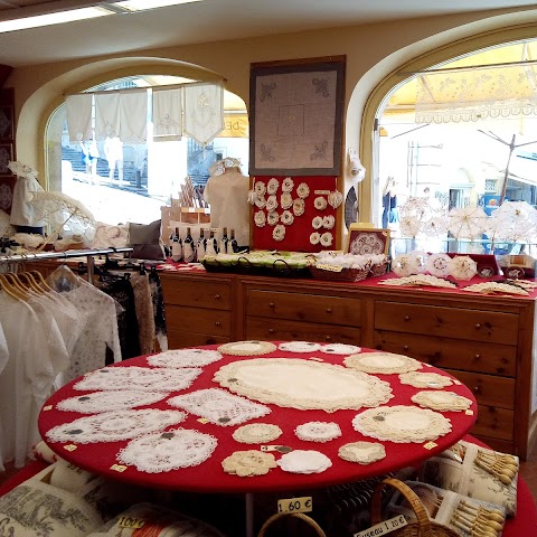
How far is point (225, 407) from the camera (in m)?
1.909
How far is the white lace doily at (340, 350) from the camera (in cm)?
265.8
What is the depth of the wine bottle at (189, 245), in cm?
491.4
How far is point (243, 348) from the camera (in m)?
2.637
